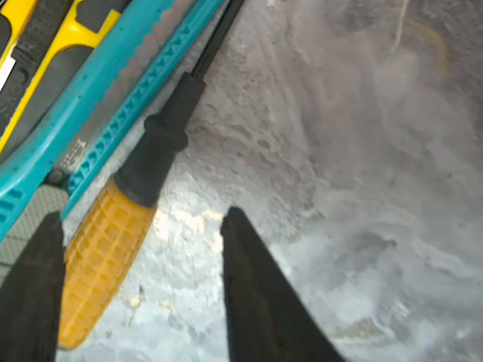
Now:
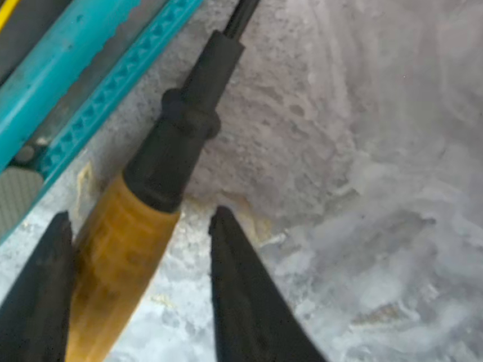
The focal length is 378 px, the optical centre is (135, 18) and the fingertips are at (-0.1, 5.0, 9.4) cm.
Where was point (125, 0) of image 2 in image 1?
[117, 63]
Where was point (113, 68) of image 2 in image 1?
[115, 112]
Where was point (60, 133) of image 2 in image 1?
[80, 161]
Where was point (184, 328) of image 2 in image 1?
[187, 331]
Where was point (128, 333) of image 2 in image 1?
[141, 331]
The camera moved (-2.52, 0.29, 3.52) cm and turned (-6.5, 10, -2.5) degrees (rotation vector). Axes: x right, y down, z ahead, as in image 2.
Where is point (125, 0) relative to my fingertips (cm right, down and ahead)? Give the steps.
Match in image 1: (117, 63)
Lens distortion: small
Without the rotation = (117, 63) rotated by (6.5, -10, 2.5) degrees = (49, 18)
Disparity in x = 49 − 125 = -76 px
Pixels from centre = 49 − 135 = -86 px
Depth = (focal length × move right − pixels from centre × move ahead) ÷ disparity = (378 × (-2.52) − (-86) × 3.52) ÷ (-76) = (-952.56 − (-302.72)) ÷ (-76) = -649.84 ÷ (-76) = 8.6 cm
Right of the camera = (x − centre x) × depth ÷ focal length = (125 − 135) × 8.6 ÷ 378 = -0.2 cm
Down from the camera = (y − centre y) × depth ÷ focal length = (0 − 18) × 8.6 ÷ 378 = -0.4 cm
From the fingertips = (right, down, depth) − fingertips = (-0.2, -0.4, 8.6) − (-0.1, 5.0, 9.4) = (-0.1, -5.4, -0.8) cm
Between the fingers? no
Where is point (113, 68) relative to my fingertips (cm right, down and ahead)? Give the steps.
Match in image 1: (115, 112)
Lens distortion: small
Without the rotation = (115, 112) rotated by (6.5, -10, 2.5) degrees = (45, 67)
Disparity in x = 45 − 113 = -68 px
Pixels from centre = 45 − 135 = -90 px
Depth = (focal length × move right − pixels from centre × move ahead) ÷ disparity = (378 × (-2.52) − (-90) × 3.52) ÷ (-68) = (-952.56 − (-316.8)) ÷ (-68) = -635.76 ÷ (-68) = 9.3 cm
Right of the camera = (x − centre x) × depth ÷ focal length = (113 − 135) × 9.3 ÷ 378 = -0.5 cm
Down from the camera = (y − centre y) × depth ÷ focal length = (68 − 18) × 9.3 ÷ 378 = 1.2 cm
From the fingertips = (right, down, depth) − fingertips = (-0.5, 1.2, 9.3) − (-0.1, 5.0, 9.4) = (-0.4, -3.8, -0.1) cm
Between the fingers? no
